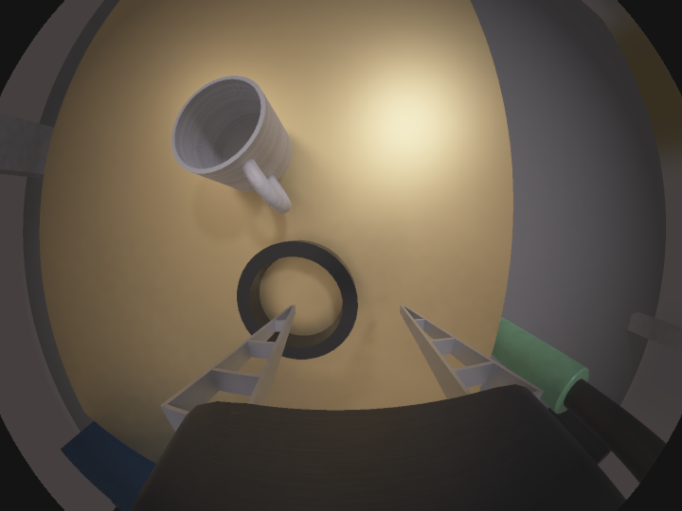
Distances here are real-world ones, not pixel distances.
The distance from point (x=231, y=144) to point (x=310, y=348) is 0.20 m.
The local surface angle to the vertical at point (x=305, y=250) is 90°.
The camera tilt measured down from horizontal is 84°.
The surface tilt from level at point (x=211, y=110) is 90°.
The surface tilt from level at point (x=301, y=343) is 89°.
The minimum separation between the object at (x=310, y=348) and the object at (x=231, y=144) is 0.02 m.
